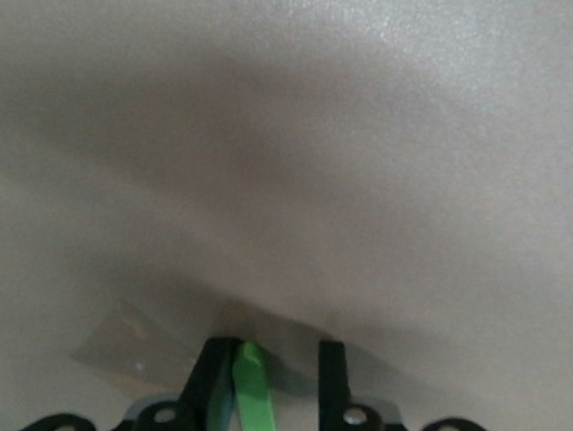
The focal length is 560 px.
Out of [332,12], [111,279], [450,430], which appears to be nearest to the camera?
[450,430]

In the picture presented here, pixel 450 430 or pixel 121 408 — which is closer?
pixel 450 430

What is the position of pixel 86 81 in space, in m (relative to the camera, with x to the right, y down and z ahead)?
(-0.050, -0.034, 0.140)

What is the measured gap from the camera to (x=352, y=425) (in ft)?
0.385

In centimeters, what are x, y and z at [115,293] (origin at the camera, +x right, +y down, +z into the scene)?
(-4.7, 2.1, 15.7)

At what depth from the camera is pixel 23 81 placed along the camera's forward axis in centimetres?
14.0

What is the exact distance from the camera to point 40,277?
15.5cm

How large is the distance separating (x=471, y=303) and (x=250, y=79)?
0.290 ft

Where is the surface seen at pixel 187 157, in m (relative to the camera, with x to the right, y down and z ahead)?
(-0.026, -0.015, 0.146)

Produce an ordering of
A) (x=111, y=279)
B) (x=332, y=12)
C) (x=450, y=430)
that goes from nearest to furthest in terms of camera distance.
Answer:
(x=450, y=430) → (x=332, y=12) → (x=111, y=279)

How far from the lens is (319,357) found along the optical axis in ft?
0.491

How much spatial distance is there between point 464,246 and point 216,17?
9.0cm

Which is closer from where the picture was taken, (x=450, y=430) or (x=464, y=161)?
(x=450, y=430)

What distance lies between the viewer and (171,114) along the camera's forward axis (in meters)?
0.143

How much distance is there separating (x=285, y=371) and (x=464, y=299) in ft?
0.182

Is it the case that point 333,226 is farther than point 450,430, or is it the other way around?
point 333,226

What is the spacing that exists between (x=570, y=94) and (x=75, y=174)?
13.2 cm

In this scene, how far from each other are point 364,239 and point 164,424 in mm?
68

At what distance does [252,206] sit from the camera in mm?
150

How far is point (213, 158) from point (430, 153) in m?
0.057

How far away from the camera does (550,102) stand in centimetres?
14.2

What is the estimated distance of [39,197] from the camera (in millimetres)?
149

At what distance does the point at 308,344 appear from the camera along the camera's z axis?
0.531 ft
